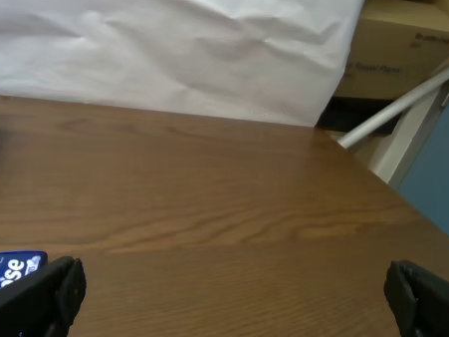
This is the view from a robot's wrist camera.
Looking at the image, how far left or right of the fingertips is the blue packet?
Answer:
With respect to the gripper tips, the lateral displacement of the blue packet is 0.176 m to the left.
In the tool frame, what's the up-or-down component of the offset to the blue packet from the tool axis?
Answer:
According to the wrist camera, the blue packet sits relative to the claw's center line at 0.115 m down.
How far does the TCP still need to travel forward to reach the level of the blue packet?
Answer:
Along the tool axis, the blue packet sits beyond the tool tip by 0.106 m.
